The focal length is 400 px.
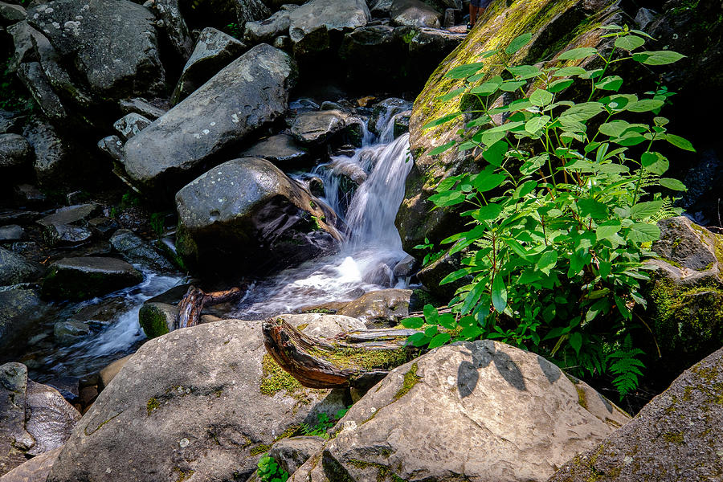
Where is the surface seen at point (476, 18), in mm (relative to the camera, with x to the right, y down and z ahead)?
(2428, -4695, 8391)

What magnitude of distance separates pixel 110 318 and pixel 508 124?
6.83m

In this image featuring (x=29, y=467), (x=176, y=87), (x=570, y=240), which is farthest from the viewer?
(x=176, y=87)

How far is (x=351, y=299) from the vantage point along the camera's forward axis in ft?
18.5

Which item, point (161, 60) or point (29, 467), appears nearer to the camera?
point (29, 467)

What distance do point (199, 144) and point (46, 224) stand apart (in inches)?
176

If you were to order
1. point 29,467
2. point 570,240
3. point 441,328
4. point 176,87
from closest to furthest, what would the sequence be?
point 570,240, point 441,328, point 29,467, point 176,87

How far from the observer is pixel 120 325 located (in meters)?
6.24

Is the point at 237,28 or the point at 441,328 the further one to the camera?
the point at 237,28

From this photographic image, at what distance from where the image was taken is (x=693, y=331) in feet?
5.94

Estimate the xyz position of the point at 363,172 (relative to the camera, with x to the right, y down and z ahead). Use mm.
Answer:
(39, -1330, 7711)

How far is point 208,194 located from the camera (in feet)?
20.7

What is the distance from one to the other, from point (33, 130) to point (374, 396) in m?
13.1

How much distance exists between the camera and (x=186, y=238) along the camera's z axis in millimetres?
6723

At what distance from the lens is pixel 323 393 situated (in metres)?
2.80

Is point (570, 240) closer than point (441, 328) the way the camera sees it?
Yes

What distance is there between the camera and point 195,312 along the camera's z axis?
564 cm

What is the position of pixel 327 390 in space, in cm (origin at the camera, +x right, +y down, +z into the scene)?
(-24, 105, 280)

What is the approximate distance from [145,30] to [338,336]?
10.4 metres

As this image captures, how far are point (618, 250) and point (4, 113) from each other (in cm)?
1521

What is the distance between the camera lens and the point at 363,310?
455cm

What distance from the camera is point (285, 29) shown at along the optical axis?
9953 millimetres

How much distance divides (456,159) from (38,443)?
16.2 ft
